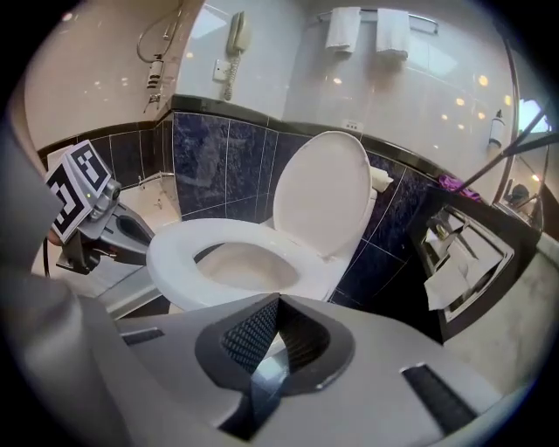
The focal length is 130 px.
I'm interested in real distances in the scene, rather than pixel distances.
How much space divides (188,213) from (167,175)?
0.22 m

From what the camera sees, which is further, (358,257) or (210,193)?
(358,257)

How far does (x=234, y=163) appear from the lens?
58.7 cm

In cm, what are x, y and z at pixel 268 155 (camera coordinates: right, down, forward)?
(-6.9, -43.5, 72.8)

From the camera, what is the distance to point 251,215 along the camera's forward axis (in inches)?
34.86

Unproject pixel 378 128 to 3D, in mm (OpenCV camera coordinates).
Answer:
(416, -423, 402)

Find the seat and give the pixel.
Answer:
(174, 254)

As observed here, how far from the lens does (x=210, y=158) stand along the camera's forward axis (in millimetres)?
482

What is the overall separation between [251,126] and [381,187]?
63.7cm

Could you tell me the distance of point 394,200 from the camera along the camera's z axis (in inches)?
18.48

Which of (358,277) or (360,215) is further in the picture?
(358,277)

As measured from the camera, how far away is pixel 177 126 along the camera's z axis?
0.32m

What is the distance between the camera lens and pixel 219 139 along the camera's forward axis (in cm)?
46.4

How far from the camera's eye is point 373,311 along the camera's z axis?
0.68 m

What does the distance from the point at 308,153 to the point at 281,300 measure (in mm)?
500

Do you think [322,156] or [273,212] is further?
[273,212]

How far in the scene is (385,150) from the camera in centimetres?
42.1

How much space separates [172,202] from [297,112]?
81.5 cm
